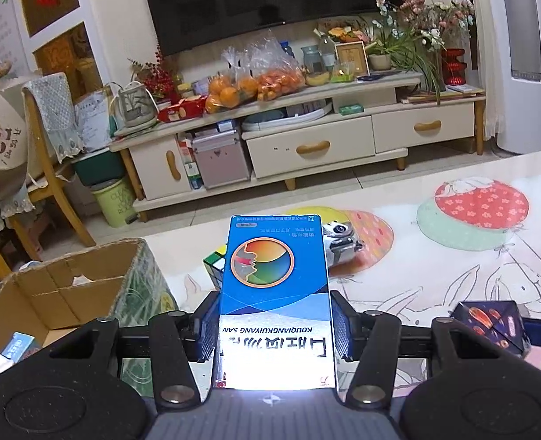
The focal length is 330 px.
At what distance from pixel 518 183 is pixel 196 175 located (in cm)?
120.8

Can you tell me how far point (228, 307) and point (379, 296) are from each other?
8.20 inches

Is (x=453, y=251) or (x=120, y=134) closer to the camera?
(x=453, y=251)

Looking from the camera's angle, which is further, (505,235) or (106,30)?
(106,30)

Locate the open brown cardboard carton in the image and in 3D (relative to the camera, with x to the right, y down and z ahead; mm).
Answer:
(52, 292), at (-246, 82, 298)

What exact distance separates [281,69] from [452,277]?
114.3 cm

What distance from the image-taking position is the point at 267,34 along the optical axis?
121.5 cm

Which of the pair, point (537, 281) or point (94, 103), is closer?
point (537, 281)

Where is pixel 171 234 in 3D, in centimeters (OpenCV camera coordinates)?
(-15.1, 2.1, 48.1)

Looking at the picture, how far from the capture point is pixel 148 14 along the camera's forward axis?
122.4 cm

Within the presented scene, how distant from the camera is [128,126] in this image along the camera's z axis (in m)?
1.312

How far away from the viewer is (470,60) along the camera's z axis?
48.67 inches

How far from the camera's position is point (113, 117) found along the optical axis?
54.74 inches

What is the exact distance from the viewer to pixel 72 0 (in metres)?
1.118

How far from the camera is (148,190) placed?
139.6 cm

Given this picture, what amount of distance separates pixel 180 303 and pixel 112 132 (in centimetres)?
136.1

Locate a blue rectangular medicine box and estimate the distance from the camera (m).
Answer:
(275, 284), 0.128 m

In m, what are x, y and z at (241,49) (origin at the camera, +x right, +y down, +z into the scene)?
(-0.130, -0.757, 1.303)

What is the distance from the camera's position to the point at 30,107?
1.007 meters
